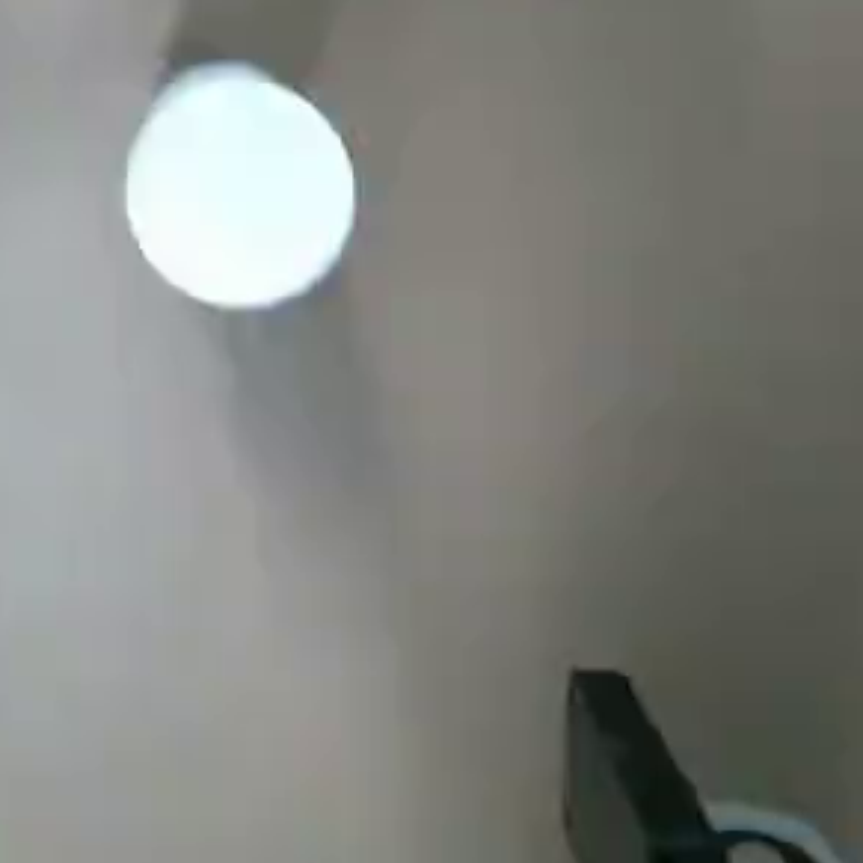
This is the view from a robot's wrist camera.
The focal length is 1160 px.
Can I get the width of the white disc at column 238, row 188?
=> Around 62 mm
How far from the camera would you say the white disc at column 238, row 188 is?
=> Around 302 mm
